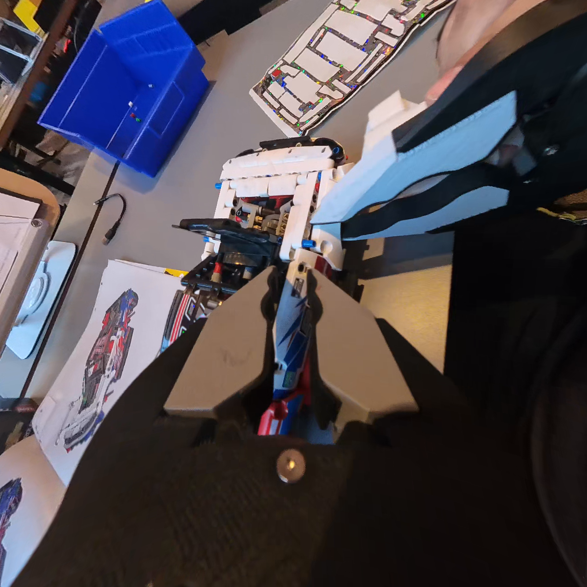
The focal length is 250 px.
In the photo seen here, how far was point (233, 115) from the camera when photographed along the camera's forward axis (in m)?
0.353

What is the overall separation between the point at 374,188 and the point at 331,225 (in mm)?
39

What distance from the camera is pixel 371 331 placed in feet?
0.290

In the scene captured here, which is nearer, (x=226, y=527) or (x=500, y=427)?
(x=226, y=527)

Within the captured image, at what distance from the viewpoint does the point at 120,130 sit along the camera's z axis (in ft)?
1.753

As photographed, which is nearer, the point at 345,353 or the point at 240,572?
the point at 240,572

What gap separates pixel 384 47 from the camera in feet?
0.827

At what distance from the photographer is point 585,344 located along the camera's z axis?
0.176 metres

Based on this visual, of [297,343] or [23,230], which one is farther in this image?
[23,230]

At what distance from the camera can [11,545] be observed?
0.821 feet

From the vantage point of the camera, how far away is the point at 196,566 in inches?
1.51

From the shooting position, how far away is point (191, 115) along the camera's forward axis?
1.346ft

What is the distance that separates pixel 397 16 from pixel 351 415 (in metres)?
0.373

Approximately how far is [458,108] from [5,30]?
2.242 meters

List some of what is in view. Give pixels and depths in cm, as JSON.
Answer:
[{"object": "grey bench", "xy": [190, 165], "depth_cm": 37.0}, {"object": "holographic sticker sheet", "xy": [333, 63], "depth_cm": 28.3}]

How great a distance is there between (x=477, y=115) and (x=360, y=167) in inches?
1.85

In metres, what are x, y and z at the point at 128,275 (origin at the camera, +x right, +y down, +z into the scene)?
(-0.239, -0.026, 0.358)

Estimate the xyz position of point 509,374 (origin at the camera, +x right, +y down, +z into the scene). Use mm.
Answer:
(187, 71, 213)
